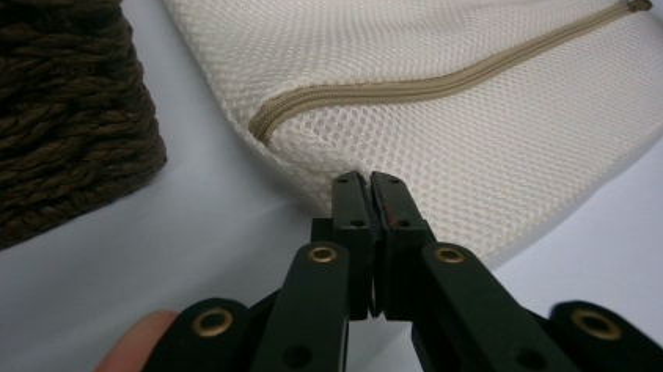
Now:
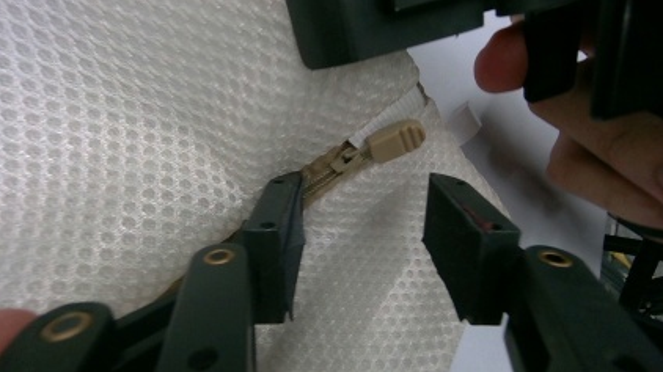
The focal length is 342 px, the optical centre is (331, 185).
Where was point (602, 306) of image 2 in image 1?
on the gripper
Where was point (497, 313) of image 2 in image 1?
on the gripper
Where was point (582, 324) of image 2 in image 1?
on the gripper
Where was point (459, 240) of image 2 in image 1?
on the gripper
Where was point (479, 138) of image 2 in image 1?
out of view
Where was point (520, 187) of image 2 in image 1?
out of view
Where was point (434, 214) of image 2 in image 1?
on the gripper
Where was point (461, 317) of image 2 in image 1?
on the gripper
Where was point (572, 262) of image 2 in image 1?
on the gripper
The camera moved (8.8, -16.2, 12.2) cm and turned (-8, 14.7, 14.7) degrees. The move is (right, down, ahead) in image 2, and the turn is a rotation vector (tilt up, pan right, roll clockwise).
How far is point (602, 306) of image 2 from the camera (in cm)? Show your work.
Same point in image 1: it moves with the camera, so can't triangulate
Depth ≈ 5.7 cm
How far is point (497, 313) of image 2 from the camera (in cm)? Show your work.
Same point in image 1: it moves with the camera, so can't triangulate
Depth ≈ 7.5 cm
